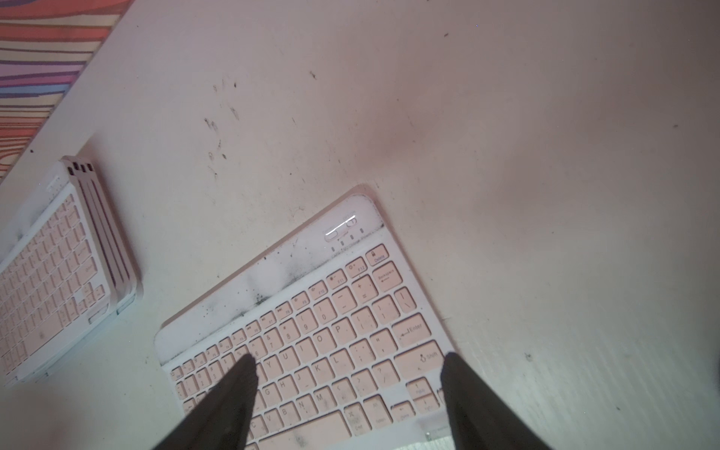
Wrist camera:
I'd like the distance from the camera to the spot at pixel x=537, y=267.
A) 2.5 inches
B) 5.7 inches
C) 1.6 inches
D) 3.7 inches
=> B) 5.7 inches
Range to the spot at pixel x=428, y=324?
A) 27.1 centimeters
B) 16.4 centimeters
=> B) 16.4 centimeters
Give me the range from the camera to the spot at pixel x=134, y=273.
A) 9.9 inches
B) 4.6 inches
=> A) 9.9 inches
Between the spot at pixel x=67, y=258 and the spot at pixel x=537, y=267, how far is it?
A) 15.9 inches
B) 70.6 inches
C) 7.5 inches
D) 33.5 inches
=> A) 15.9 inches
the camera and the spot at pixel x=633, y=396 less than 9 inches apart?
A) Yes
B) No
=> A) Yes
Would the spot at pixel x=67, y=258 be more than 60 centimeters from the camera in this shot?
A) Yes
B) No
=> B) No
